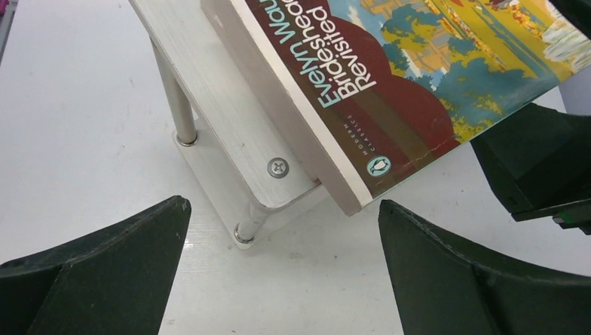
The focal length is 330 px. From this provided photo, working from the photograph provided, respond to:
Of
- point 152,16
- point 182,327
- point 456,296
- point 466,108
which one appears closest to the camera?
point 456,296

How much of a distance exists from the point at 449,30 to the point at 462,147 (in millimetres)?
538

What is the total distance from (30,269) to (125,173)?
1.567 ft

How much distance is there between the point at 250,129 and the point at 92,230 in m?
0.404

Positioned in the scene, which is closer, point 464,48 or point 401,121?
point 401,121

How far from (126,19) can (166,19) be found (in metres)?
0.479

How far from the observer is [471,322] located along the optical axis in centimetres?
7.1

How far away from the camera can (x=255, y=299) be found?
18.92 inches

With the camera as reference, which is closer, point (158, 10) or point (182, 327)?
point (158, 10)

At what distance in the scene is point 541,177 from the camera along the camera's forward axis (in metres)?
0.172

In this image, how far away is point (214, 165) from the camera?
1.524 feet

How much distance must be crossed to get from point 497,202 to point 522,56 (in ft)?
1.766

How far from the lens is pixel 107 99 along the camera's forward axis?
52.6cm

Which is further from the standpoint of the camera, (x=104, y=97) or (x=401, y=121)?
(x=104, y=97)

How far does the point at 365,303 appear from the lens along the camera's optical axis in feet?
1.677

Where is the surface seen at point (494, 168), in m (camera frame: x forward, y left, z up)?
(0.179, -0.110, -0.001)

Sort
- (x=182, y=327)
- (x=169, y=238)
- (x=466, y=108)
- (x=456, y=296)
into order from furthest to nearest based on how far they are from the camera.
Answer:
(x=182, y=327) → (x=466, y=108) → (x=169, y=238) → (x=456, y=296)

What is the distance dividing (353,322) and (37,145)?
550 mm

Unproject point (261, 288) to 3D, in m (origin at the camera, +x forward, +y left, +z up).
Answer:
(0.487, 0.050, -0.181)

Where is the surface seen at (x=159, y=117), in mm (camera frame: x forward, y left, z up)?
(535, 224, 83)

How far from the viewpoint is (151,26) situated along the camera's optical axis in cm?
19.2

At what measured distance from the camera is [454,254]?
83 mm

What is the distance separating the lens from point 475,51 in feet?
0.544
